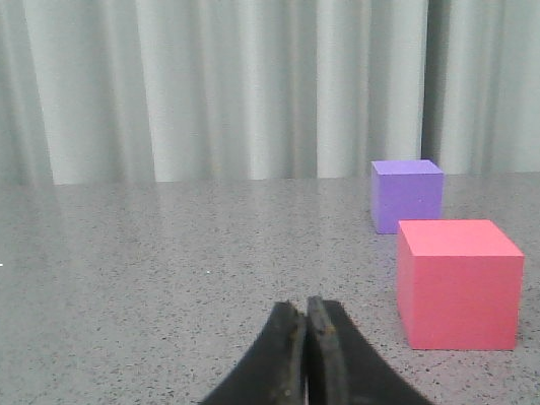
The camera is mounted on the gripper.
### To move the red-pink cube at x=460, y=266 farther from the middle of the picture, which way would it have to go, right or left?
right

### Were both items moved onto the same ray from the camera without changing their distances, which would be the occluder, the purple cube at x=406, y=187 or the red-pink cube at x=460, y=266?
the red-pink cube

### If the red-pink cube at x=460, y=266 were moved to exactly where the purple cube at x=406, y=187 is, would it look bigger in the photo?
no

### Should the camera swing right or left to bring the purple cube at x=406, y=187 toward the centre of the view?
right

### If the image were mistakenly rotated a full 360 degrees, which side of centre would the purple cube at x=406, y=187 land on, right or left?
right

